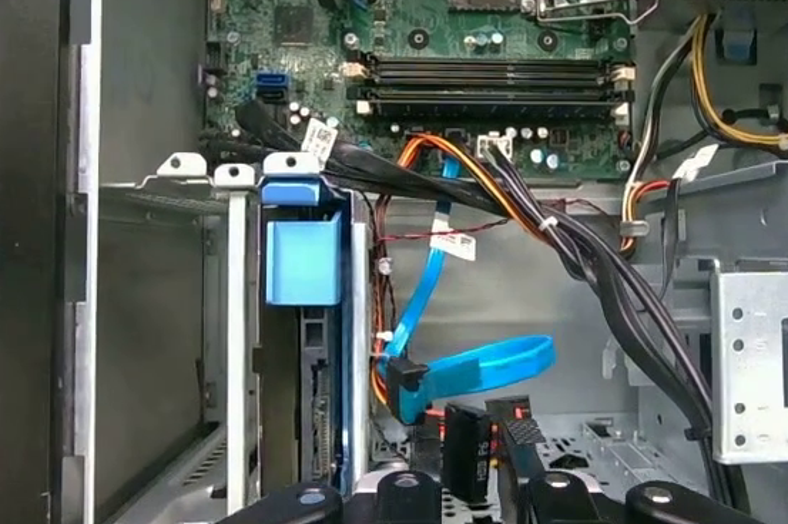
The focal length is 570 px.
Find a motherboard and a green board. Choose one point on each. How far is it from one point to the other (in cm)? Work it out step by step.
Motherboard: at (374, 3), depth ≈ 32.4 cm
Green board: at (270, 27), depth ≈ 32.0 cm
Difference across the image ≈ 6.1 cm
Depth difference = 32.4 - 32.0 = 0.4 cm
Straight-line distance = √(difference across the image² + depth difference²) = √(6.1² + 0.4²) = 6.1 cm
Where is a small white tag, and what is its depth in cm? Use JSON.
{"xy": [459, 245], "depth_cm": 27.7}
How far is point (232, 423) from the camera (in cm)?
17.8
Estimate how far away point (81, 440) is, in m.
0.16
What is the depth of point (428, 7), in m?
0.33
